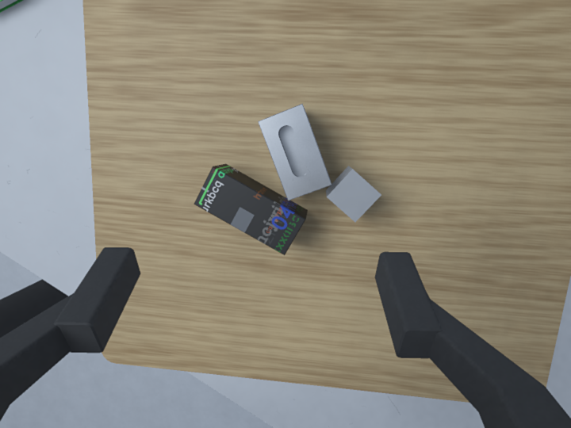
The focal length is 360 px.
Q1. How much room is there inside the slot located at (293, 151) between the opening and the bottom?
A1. 8 mm

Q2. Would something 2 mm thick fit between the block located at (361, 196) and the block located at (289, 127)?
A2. Yes

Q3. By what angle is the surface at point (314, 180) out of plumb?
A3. 90°

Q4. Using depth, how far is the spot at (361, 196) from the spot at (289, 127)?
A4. 85 mm

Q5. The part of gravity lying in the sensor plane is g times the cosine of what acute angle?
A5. 78°

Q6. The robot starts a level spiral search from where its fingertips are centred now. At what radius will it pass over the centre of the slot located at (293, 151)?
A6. 38 mm

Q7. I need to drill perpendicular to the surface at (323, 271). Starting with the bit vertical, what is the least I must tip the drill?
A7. 0°

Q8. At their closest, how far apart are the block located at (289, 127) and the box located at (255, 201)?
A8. 8 mm

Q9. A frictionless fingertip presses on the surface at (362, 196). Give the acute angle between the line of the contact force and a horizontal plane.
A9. 90°

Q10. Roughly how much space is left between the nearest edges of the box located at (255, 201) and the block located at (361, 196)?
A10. 26 mm

